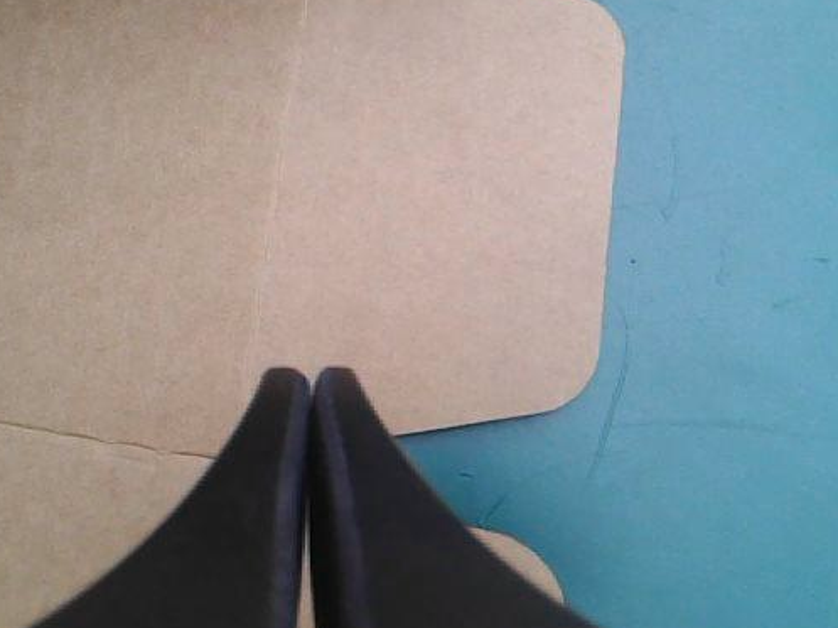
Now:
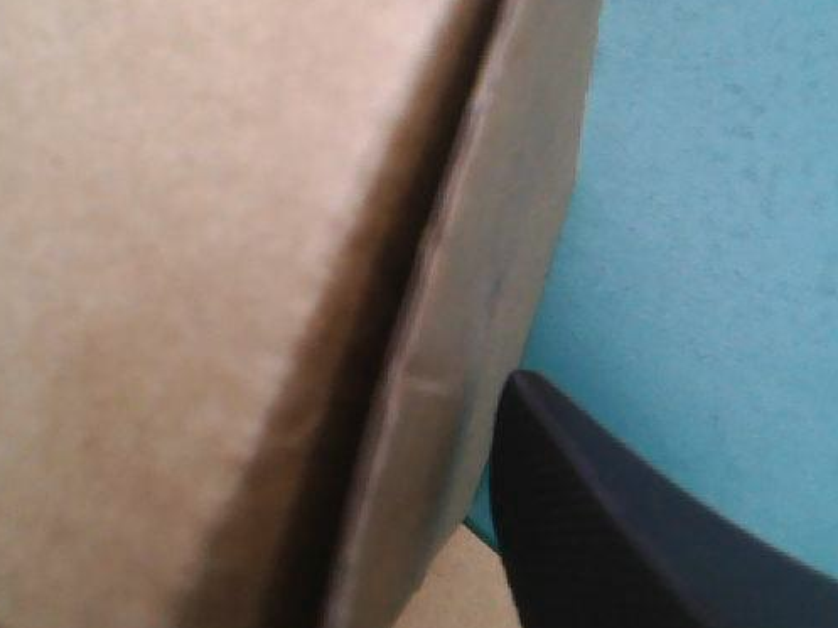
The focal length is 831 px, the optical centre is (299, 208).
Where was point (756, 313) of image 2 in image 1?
out of view
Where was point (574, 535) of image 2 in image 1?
on the gripper
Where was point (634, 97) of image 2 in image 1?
out of view
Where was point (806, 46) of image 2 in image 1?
out of view
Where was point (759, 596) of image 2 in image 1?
on the gripper
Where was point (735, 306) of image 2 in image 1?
out of view
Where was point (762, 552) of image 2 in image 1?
on the gripper
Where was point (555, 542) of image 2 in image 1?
on the gripper
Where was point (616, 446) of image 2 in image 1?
on the gripper
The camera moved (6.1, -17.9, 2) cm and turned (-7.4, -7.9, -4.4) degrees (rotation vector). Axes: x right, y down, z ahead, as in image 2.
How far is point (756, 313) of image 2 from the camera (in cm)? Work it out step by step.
Match in image 1: out of view, so can't triangulate
Depth by eye ≈ 22.0 cm
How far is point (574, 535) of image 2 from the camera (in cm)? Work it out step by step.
Match in image 1: it moves with the camera, so can't triangulate
Depth by eye ≈ 9.1 cm
